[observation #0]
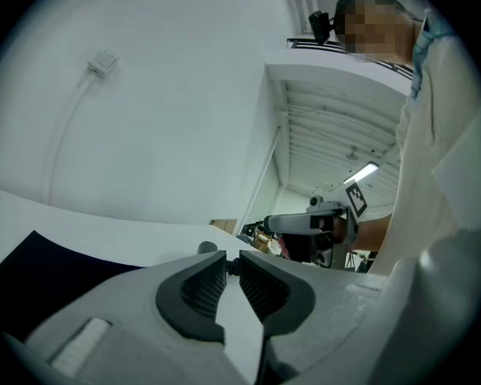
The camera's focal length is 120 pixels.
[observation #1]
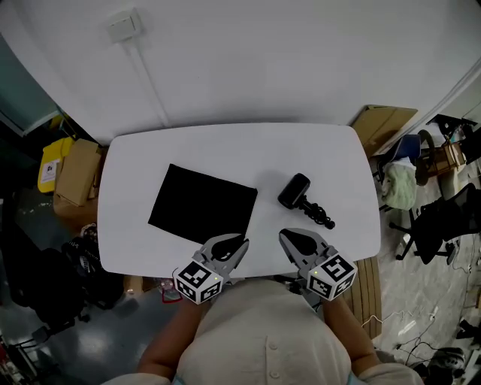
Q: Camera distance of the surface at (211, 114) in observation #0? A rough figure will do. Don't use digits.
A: Sixty-seven centimetres
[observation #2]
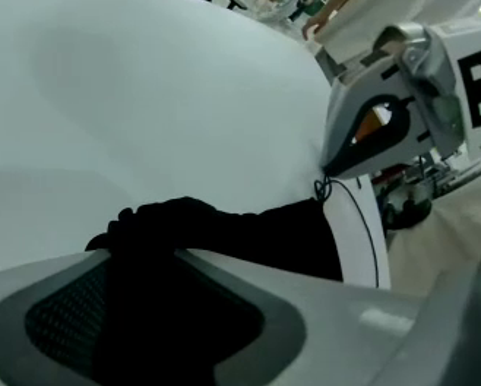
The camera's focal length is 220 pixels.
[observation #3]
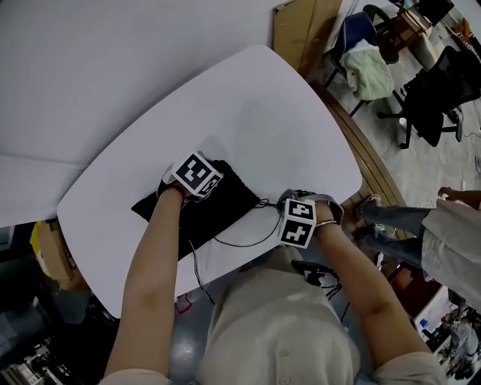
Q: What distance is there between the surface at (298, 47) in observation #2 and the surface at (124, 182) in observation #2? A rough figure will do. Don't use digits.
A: Forty centimetres
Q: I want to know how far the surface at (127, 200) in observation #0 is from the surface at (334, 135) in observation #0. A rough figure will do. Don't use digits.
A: Two hundred sixty-three centimetres
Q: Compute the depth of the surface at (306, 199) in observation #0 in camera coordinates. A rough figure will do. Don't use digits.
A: Four hundred four centimetres
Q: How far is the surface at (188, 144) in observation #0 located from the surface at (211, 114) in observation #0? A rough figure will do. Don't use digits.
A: Twenty-six centimetres
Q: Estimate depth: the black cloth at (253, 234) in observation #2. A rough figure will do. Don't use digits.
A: Eighteen centimetres
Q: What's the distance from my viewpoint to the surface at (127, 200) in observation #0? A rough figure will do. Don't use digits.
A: Forty-one centimetres
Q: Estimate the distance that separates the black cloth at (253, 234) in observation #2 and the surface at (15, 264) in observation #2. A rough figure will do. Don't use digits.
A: Sixteen centimetres
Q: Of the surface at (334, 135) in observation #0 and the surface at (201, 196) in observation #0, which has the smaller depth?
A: The surface at (201, 196) in observation #0
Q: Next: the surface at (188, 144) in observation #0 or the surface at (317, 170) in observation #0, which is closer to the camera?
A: The surface at (188, 144) in observation #0
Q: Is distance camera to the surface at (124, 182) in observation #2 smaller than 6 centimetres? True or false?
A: False
